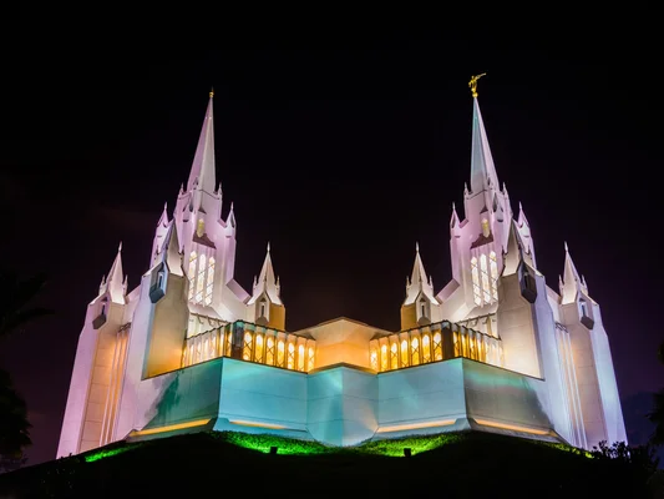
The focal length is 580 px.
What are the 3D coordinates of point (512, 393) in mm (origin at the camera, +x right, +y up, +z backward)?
(8677, -6912, -27797)

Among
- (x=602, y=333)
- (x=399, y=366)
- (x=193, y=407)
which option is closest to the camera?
(x=193, y=407)

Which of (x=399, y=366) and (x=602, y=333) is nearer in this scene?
(x=399, y=366)

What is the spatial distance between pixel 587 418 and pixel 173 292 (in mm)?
24616

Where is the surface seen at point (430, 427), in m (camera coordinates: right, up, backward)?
(4.32, -7.79, -25.48)

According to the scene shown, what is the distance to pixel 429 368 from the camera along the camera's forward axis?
87.7 ft

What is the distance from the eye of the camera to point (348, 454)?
20.8 m

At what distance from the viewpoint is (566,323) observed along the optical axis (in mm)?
35959

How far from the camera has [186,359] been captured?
30788mm

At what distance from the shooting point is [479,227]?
134ft

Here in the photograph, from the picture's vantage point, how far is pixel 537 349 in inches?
1201

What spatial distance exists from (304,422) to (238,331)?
5293mm

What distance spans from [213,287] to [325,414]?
1501 centimetres

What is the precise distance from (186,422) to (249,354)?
13.9 ft

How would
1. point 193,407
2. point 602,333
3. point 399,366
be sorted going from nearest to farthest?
point 193,407, point 399,366, point 602,333

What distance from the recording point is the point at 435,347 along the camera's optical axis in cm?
2910

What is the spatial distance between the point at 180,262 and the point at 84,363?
930 cm

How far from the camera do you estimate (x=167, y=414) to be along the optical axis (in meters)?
27.1

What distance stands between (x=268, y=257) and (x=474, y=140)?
1885cm

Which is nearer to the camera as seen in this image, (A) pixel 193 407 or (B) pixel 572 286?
(A) pixel 193 407

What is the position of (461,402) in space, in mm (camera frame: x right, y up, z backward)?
(5640, -6642, -25233)

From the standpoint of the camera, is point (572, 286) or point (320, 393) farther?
point (572, 286)

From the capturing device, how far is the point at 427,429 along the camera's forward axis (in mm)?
25372
